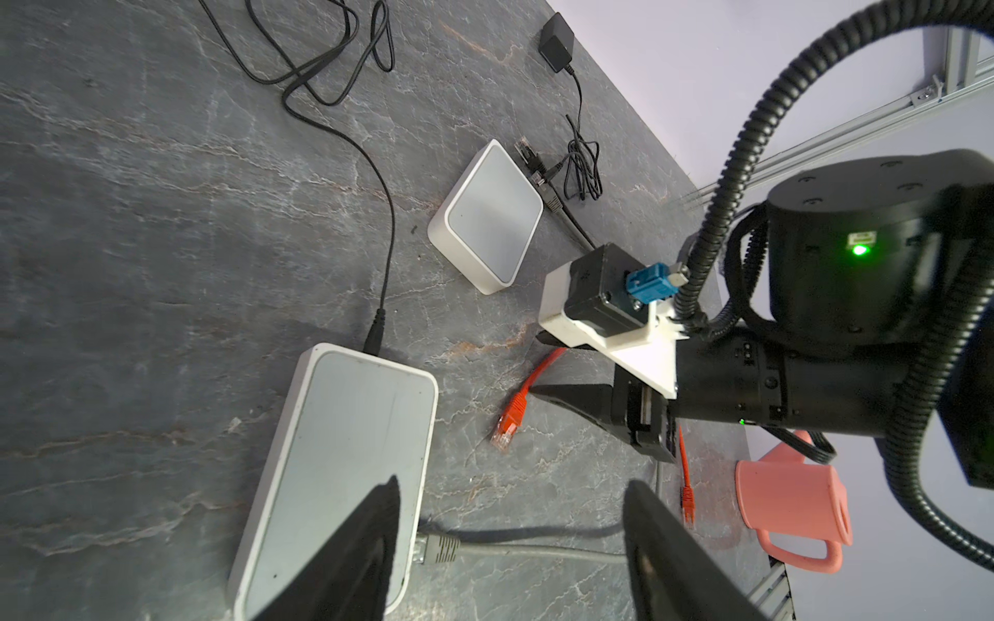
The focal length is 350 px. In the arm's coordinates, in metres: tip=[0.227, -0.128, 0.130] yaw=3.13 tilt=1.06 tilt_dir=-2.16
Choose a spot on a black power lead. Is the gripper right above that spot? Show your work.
Black power lead: at (308, 68)
Spot straight below the gripper: (352, 484)
Offset right in the picture ≈ -0.051 m
Offset up in the picture ≈ 0.216 m
Picture right, in the arm's axes = (cos(yaw), sin(yaw)) = (cos(3.13), sin(3.13)) = (-1.000, 0.012)
Picture up, in the arm's axes = (-sin(yaw), cos(yaw)) = (-0.012, -1.000)
Move = offset right * picture right + offset up * picture up = -0.051 * (-1.000, 0.012) + 0.216 * (-0.012, -1.000) = (0.048, -0.217) m
Goal = tip + move = (0.227, -0.128) + (0.048, -0.217) = (0.275, -0.345) m
Length of the move = sqrt(0.048^2 + (-0.217)^2) = 0.222 m
Lined up (within 0.02 m)? 0.222 >= 0.02, so no
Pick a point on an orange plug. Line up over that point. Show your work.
Orange plug: at (688, 490)
Spot straight below the gripper: (352, 484)
Offset right in the picture ≈ 0.404 m
Offset up in the picture ≈ -0.034 m
Picture right, in the arm's axes = (cos(yaw), sin(yaw)) = (cos(3.13), sin(3.13)) = (-1.000, 0.012)
Picture up, in the arm's axes = (-sin(yaw), cos(yaw)) = (-0.012, -1.000)
Move = offset right * picture right + offset up * picture up = 0.404 * (-1.000, 0.012) + (-0.034) * (-0.012, -1.000) = (-0.404, 0.039) m
Goal = tip + move = (0.227, -0.128) + (-0.404, 0.039) = (-0.177, -0.089) m
Length of the move = sqrt((-0.404)^2 + 0.039^2) = 0.406 m
Lined up to begin with (within 0.02 m)? 0.406 >= 0.02, so no
